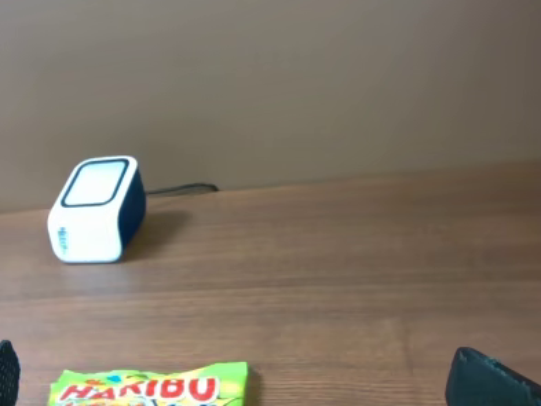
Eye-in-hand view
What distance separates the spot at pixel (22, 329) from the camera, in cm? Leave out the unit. 40.8
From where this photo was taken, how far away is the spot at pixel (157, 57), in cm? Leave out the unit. 56.1
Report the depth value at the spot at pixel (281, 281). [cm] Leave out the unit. 43.5
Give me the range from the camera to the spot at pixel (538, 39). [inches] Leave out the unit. 21.3
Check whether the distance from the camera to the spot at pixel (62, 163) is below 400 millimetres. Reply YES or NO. NO
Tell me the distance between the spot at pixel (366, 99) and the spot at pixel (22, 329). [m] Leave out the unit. 0.471
